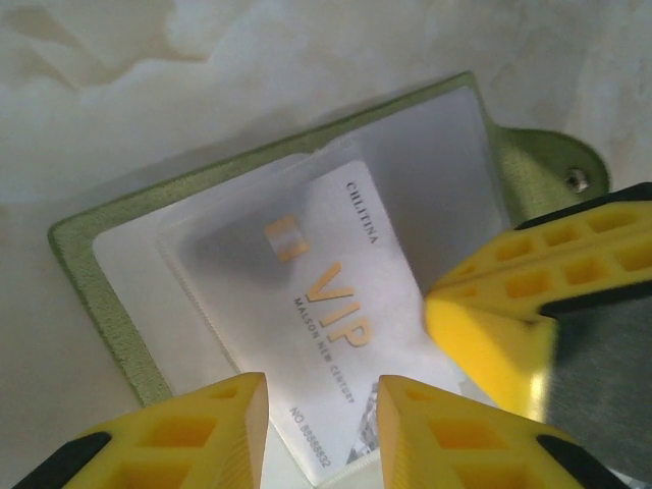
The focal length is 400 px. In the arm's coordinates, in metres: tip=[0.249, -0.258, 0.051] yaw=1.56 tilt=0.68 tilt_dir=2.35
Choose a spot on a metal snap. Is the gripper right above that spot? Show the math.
Metal snap: at (578, 179)
Where the gripper would land: (280, 367)
Error right in the image ≈ 0.146 m
Error up in the image ≈ 0.067 m
Image right, in the arm's axes = (cos(yaw), sin(yaw)) = (cos(1.56), sin(1.56)) = (0.011, 1.000)
Image up, in the arm's axes = (-sin(yaw), cos(yaw)) = (-1.000, 0.011)
Move = error right * image right + error up * image up = 0.146 * (0.011, 1.000) + 0.067 * (-1.000, 0.011) = (-0.065, 0.147) m
Goal = tip + move = (0.249, -0.258) + (-0.065, 0.147) = (0.184, -0.111) m
Length of the move = sqrt((-0.065)^2 + 0.147^2) = 0.161 m
Lined up (within 0.02 m)? 0.161 >= 0.02, so no
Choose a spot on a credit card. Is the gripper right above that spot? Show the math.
Credit card: at (336, 307)
Where the gripper would land: (280, 367)
Error right in the image ≈ 0.014 m
Error up in the image ≈ 0.017 m
Image right, in the arm's axes = (cos(yaw), sin(yaw)) = (cos(1.56), sin(1.56)) = (0.011, 1.000)
Image up, in the arm's axes = (-sin(yaw), cos(yaw)) = (-1.000, 0.011)
Move = error right * image right + error up * image up = 0.014 * (0.011, 1.000) + 0.017 * (-1.000, 0.011) = (-0.017, 0.014) m
Goal = tip + move = (0.249, -0.258) + (-0.017, 0.014) = (0.232, -0.244) m
Length of the move = sqrt((-0.017)^2 + 0.014^2) = 0.022 m
Lined up (within 0.02 m)? 0.022 >= 0.02, so no
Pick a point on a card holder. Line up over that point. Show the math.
Card holder: at (103, 265)
Where the gripper would land: (280, 367)
Error right in the image ≈ -0.045 m
Error up in the image ≈ 0.029 m
Image right, in the arm's axes = (cos(yaw), sin(yaw)) = (cos(1.56), sin(1.56)) = (0.011, 1.000)
Image up, in the arm's axes = (-sin(yaw), cos(yaw)) = (-1.000, 0.011)
Move = error right * image right + error up * image up = -0.045 * (0.011, 1.000) + 0.029 * (-1.000, 0.011) = (-0.029, -0.045) m
Goal = tip + move = (0.249, -0.258) + (-0.029, -0.045) = (0.220, -0.303) m
Length of the move = sqrt((-0.029)^2 + (-0.045)^2) = 0.054 m
Lined up before the move (within 0.02 m)? 0.054 >= 0.02, so no
